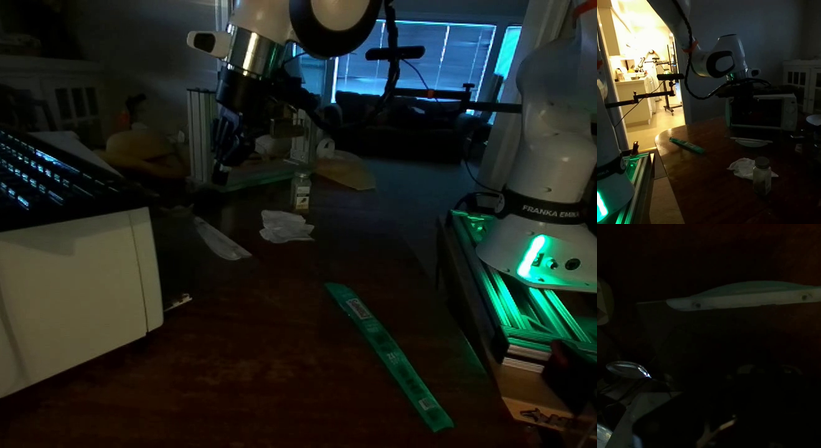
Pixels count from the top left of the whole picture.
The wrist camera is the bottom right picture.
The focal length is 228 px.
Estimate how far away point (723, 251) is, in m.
0.264
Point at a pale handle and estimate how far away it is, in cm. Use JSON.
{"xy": [756, 298], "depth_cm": 25.5}
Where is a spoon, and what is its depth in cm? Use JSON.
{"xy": [627, 369], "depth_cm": 37.4}
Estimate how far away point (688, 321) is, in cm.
32.3
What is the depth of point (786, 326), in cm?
30.9
